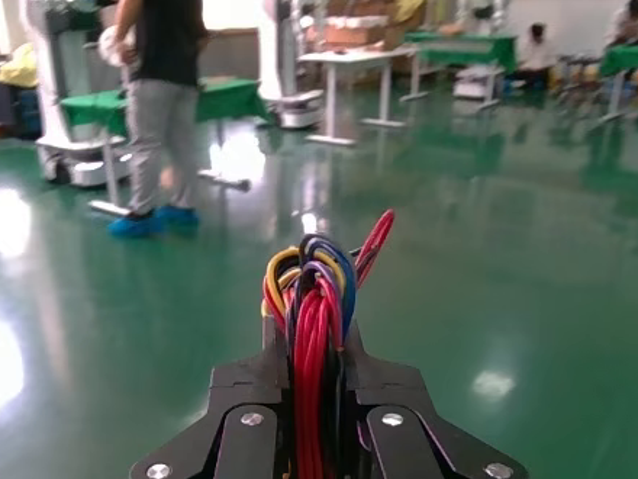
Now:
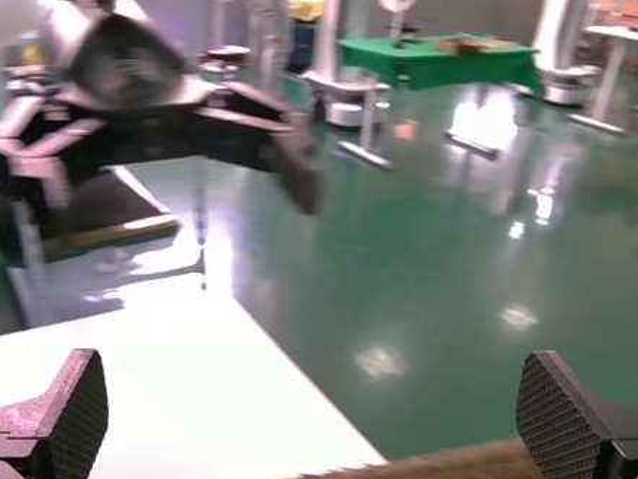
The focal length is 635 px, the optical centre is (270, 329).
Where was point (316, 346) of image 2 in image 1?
[97, 428]
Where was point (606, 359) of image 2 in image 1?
[388, 358]
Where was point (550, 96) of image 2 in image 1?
[285, 122]
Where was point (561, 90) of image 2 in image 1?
[294, 115]
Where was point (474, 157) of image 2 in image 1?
[228, 191]
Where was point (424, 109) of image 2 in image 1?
[170, 155]
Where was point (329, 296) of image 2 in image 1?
[104, 368]
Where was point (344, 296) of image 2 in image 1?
[120, 364]
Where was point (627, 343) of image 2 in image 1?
[402, 337]
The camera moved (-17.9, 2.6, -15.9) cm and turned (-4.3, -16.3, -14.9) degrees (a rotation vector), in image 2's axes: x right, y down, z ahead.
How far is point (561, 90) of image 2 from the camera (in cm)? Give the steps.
In image 1: (294, 115)
Lens distortion: small
With the camera's turn undone = (294, 115) rotated by (4.3, 16.3, 14.9) degrees = (552, 84)
Parallax in x = 552 - 561 = -9 px, too small to triangulate
Depth ≈ 605.4 cm
